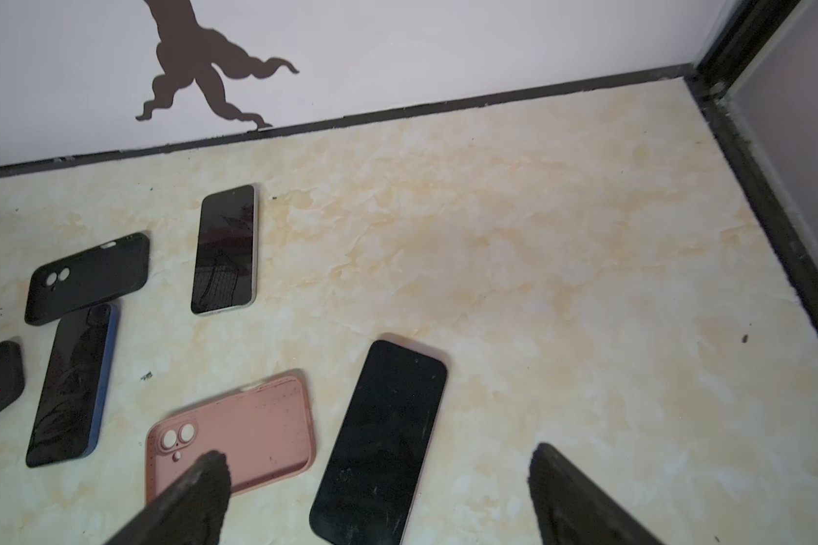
Question: If we drive the gripper forward 10 inches, do the fingertips stop short of the point where they'd be even with the pink silicone phone case at (256, 424)?
A: No B: Yes
Answer: A: No

Question: In the picture, does the dark phone case at (106, 271) sit to the left or to the right of the jaws of the gripper?
A: left B: right
Answer: A: left

Question: From the camera's view, is the pink silicone phone case at (256, 424) to the right of my hand?
A: No B: Yes
Answer: A: No

Question: In this photo, would you say the dark phone case at (106, 271) is down or up from the pink silicone phone case at (256, 424)?
A: up B: down
Answer: A: up

